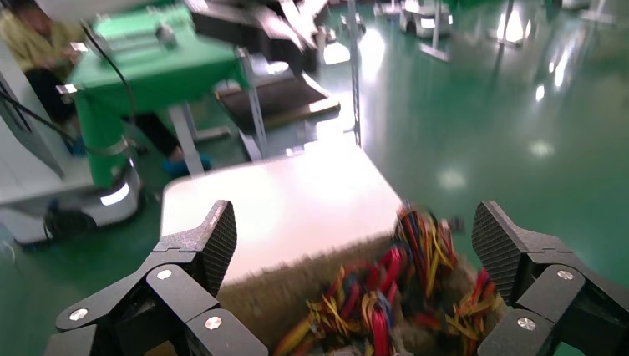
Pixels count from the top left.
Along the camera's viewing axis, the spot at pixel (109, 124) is 1.36 metres out.
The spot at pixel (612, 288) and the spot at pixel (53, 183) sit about 2.05 metres from each other.
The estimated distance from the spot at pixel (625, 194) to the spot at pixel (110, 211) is 2.50 metres.
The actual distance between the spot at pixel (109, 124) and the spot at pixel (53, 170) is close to 0.57 metres.
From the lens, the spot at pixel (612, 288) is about 0.09 metres away.
